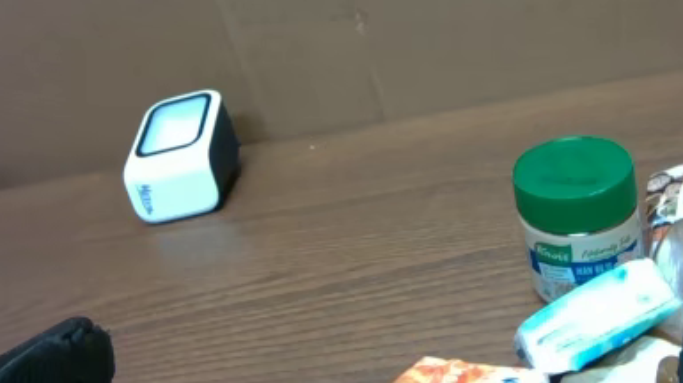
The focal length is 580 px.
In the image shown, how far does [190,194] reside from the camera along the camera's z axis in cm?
57.9

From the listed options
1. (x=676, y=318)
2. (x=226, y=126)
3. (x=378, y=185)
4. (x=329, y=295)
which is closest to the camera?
(x=676, y=318)

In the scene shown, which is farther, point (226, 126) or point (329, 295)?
point (226, 126)

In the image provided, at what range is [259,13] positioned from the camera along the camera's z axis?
624mm

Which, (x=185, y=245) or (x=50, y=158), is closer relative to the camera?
(x=185, y=245)

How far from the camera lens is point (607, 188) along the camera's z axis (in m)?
0.28

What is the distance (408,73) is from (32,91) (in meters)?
0.49

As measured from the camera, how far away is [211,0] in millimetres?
631

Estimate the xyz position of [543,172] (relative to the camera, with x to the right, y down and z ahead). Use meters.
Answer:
(0.110, -0.010, 0.304)

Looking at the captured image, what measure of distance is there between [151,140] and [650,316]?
1.616 ft

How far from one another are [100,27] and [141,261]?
1.015ft

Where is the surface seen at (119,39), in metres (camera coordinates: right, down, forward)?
(-0.257, -0.179, 0.692)

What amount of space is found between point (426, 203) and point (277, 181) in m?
0.18

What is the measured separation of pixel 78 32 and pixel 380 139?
385 millimetres

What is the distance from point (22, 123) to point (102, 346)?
811 millimetres

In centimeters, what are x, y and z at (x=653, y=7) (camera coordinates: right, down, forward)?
(30.0, -17.6, 50.9)

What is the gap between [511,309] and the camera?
0.34m

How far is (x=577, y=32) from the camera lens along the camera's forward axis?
54.2 centimetres

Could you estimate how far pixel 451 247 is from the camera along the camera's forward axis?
0.42 m

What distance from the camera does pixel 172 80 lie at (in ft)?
2.31

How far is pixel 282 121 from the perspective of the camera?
69.3 cm

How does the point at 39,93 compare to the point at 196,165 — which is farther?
the point at 39,93

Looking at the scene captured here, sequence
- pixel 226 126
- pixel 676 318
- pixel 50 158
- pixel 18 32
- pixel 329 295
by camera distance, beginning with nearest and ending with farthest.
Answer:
pixel 676 318, pixel 329 295, pixel 226 126, pixel 18 32, pixel 50 158
